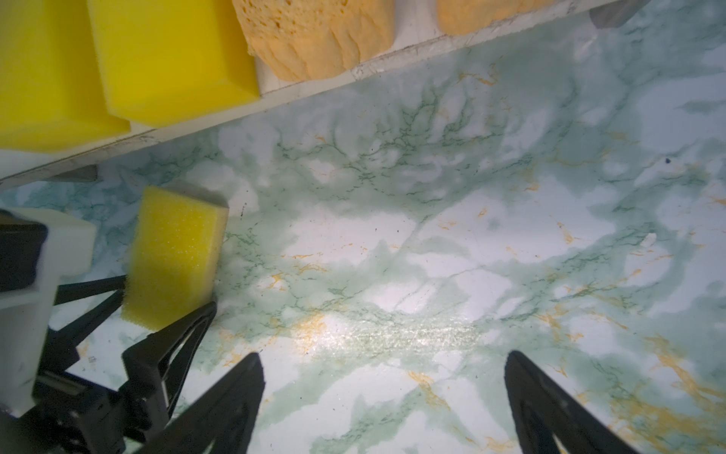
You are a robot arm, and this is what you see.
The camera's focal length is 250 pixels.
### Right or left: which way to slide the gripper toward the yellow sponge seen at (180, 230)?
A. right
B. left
B. left

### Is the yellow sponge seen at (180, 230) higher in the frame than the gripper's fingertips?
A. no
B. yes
B. yes

